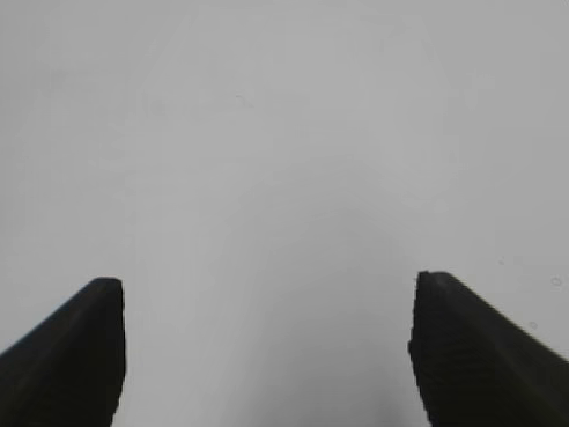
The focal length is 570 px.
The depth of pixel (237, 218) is 41 centimetres.
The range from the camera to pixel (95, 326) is 10 centimetres.
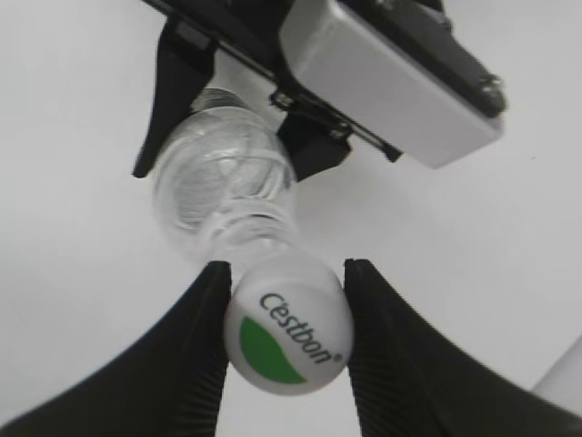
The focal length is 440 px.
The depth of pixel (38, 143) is 25 centimetres.
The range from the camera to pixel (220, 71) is 25 centimetres.
